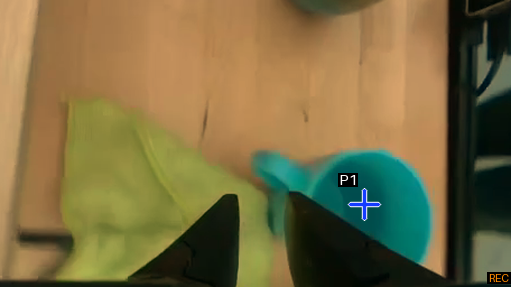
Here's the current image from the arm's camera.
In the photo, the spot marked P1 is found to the right of the gripper.
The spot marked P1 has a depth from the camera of 27.2cm.
